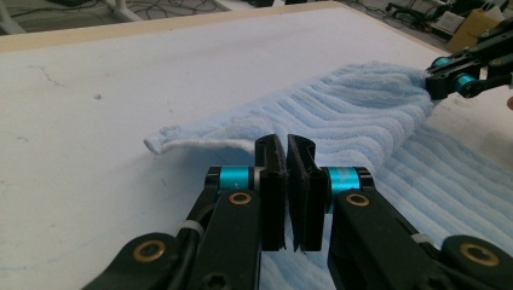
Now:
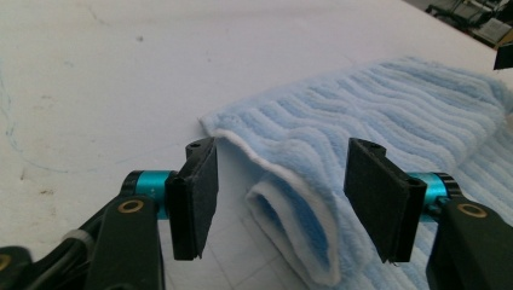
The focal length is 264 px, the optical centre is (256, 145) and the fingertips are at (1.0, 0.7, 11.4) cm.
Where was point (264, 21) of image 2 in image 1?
[224, 56]
